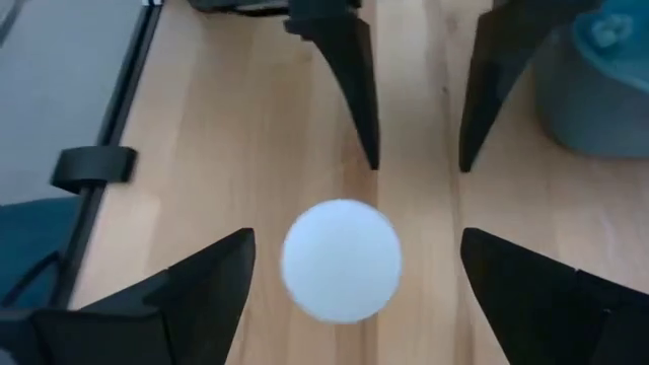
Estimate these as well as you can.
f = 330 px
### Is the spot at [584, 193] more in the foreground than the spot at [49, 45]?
Yes.

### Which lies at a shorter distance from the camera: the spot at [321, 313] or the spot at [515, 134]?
The spot at [321, 313].

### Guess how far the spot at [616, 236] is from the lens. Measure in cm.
About 16.9 cm.

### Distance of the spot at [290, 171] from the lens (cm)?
About 20.9 cm.

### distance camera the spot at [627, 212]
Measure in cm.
About 17.2 cm.

